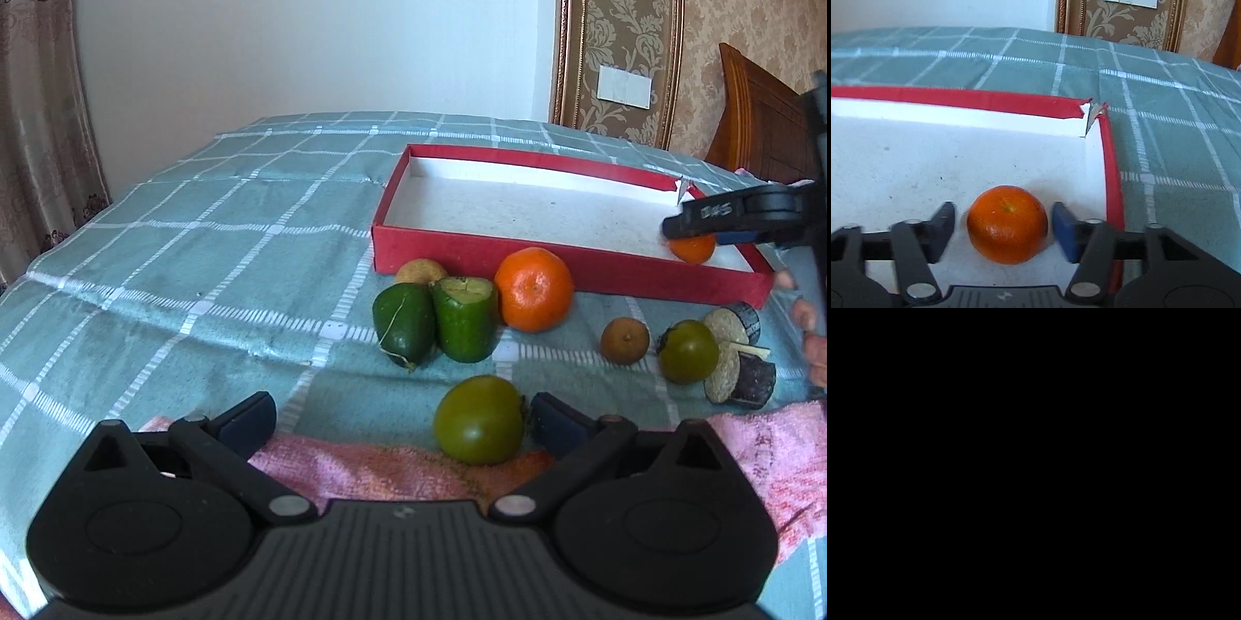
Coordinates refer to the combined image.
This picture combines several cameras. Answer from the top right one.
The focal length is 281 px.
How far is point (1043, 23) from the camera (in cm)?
77.4
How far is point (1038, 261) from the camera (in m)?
0.149
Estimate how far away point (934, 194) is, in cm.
18.9
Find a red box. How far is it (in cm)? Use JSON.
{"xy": [1112, 161], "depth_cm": 17.0}
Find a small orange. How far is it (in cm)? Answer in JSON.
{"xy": [1007, 224], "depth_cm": 13.4}
